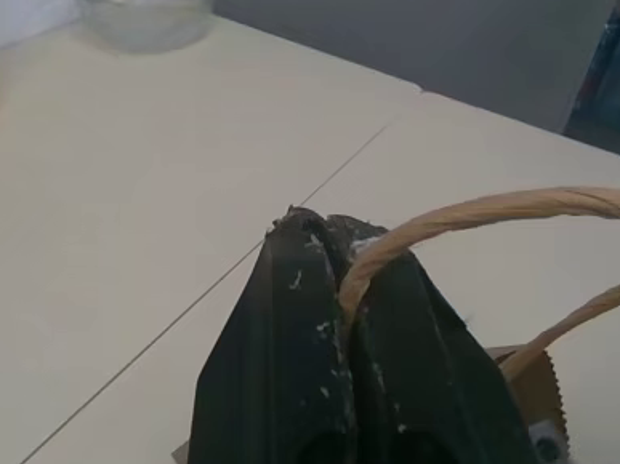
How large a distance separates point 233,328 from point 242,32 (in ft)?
2.35

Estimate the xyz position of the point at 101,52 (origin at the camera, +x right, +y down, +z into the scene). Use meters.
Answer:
(-0.229, -0.199, 0.669)

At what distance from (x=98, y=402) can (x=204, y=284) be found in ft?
0.34

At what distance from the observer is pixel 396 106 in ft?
2.07

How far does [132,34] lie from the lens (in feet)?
2.13

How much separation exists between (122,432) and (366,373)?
0.30 metres

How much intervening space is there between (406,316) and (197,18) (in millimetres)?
694

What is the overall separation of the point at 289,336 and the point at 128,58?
659 millimetres

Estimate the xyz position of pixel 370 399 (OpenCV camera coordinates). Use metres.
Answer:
(0.006, 0.016, 0.063)

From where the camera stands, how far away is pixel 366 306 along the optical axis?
0.07 metres

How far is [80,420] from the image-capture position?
0.33m

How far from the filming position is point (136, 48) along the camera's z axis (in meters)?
0.67

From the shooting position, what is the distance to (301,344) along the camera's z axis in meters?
0.06

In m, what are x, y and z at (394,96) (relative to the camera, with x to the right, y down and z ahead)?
(0.087, -0.140, 0.647)

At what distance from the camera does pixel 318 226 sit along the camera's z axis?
8.6 cm

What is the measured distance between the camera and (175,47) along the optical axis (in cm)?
68.8

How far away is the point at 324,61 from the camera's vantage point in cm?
69.7

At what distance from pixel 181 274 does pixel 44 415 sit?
0.12 metres
